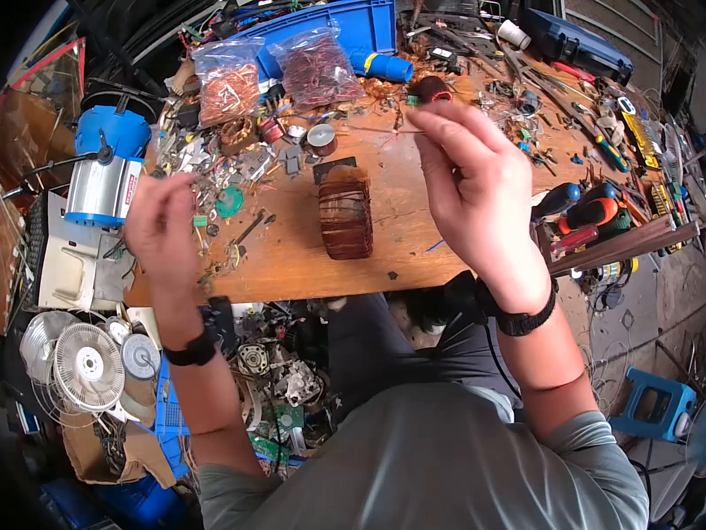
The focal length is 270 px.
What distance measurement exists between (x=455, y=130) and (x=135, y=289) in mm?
759

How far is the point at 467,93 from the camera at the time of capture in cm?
48.3

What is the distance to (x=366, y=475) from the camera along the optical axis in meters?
0.212

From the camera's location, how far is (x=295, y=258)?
0.476 m

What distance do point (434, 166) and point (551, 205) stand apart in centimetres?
22.5

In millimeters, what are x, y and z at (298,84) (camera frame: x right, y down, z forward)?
(-121, -373, 466)

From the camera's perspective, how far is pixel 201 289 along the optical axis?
500 millimetres

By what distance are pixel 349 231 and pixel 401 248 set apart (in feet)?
0.431

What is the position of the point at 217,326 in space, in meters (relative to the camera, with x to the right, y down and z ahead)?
(-0.172, 0.077, 0.307)

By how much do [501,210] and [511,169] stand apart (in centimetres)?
2.7

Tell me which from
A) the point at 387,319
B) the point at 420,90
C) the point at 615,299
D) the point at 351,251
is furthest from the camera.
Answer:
the point at 615,299

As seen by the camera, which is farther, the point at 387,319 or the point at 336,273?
the point at 387,319

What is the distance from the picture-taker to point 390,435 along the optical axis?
0.921ft

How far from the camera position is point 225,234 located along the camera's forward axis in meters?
0.506

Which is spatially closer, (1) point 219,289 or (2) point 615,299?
(1) point 219,289

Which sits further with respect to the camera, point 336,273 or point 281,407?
point 281,407

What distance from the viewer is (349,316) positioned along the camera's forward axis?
0.660 m

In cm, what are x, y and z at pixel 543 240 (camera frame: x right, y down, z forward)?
(27.6, -3.5, 32.3)

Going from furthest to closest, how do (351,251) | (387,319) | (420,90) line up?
1. (387,319)
2. (420,90)
3. (351,251)

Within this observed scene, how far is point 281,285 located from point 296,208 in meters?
0.143

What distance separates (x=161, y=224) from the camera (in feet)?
0.631

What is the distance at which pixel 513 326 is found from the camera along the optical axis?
20.5cm

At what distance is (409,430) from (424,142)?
31.2 cm
